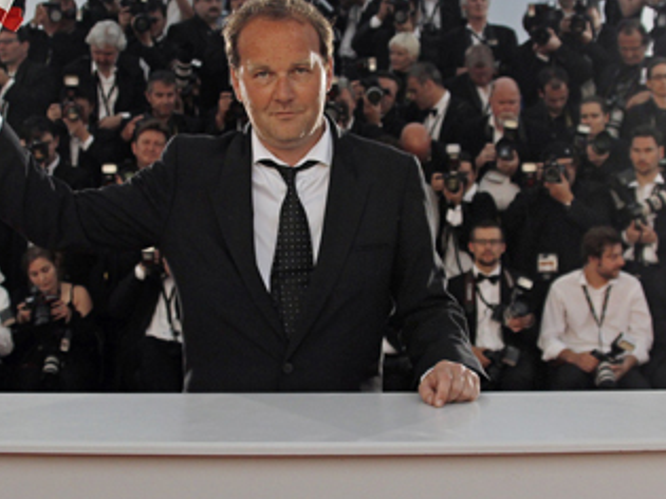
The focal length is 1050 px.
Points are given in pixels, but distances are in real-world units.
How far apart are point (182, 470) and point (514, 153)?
3694 millimetres

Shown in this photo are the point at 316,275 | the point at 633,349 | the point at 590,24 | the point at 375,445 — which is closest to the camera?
the point at 375,445

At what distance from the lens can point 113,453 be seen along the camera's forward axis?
132 cm

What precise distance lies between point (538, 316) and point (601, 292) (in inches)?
12.7

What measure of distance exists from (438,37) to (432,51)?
0.20m

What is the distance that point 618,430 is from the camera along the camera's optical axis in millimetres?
1388

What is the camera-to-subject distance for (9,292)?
4.83 metres

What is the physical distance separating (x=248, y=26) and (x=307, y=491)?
0.76 meters

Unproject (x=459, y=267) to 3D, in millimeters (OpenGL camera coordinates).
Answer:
(556, -80, -4599)

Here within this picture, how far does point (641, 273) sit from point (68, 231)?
354cm

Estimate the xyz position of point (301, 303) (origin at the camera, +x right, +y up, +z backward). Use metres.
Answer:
(-0.05, -0.09, -1.73)

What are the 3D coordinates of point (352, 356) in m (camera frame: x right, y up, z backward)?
(0.03, -0.18, -1.77)

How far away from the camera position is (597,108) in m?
4.97

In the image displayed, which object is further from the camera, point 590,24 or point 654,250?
point 590,24

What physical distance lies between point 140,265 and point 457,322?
2.84 m

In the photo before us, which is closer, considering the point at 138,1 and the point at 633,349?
the point at 633,349

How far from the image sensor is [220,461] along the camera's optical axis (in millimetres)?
1326

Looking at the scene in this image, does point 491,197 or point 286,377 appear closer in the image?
point 286,377

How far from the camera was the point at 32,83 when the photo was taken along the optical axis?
541 centimetres

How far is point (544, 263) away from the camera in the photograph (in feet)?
15.1

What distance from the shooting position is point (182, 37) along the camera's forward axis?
235 inches

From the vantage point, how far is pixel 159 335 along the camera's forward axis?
4.42 m

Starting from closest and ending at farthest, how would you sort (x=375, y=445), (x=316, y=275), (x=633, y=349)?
(x=375, y=445)
(x=316, y=275)
(x=633, y=349)
